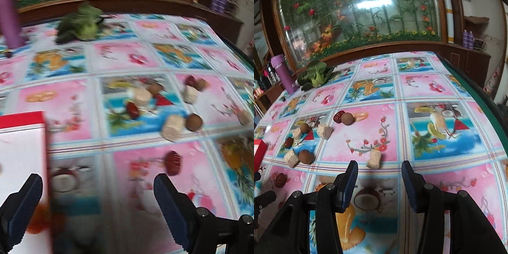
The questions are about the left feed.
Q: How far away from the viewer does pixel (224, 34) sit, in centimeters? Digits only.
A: 124.9
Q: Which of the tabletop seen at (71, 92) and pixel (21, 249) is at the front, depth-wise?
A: pixel (21, 249)
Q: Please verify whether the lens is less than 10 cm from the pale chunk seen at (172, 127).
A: No.
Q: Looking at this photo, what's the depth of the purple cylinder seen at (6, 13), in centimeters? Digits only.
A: 29.5
